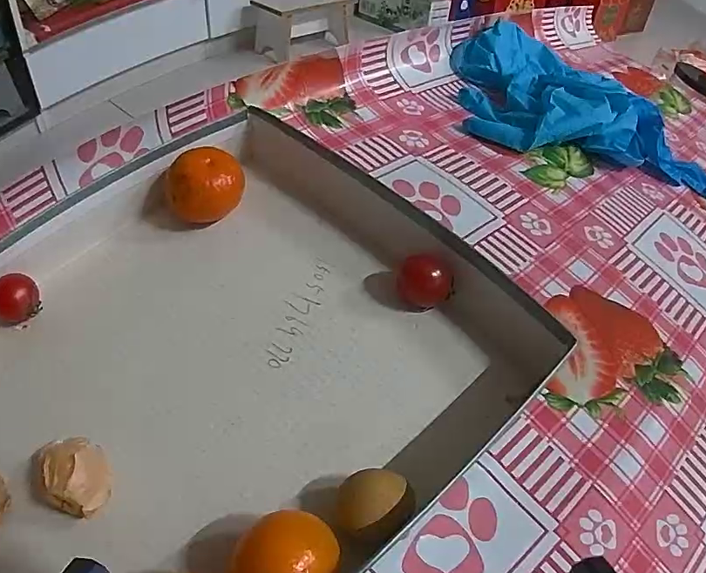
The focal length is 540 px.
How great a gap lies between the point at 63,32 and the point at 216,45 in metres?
0.51

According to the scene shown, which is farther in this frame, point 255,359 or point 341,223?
point 341,223

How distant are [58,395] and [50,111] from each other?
4.559 ft

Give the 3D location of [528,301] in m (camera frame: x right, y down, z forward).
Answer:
(0.071, 0.004, 0.211)

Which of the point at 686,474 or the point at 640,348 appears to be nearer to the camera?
the point at 686,474

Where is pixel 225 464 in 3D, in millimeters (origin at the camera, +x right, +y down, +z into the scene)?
(-47, 64, 185)

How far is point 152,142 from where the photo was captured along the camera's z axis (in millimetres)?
280

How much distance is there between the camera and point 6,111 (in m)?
1.18

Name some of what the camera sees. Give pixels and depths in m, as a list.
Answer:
- shallow white tray (210, 374): 0.209 m

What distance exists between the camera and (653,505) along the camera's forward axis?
190 mm

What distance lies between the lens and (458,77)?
40.0 centimetres

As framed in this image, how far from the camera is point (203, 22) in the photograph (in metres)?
1.45

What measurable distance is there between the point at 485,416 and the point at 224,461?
0.10 meters

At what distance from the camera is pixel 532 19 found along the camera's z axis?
458 millimetres

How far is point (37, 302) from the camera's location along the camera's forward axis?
0.22 meters

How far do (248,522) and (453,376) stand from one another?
0.335ft

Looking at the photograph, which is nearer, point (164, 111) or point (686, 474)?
point (686, 474)

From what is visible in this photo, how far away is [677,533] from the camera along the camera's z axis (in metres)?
0.18
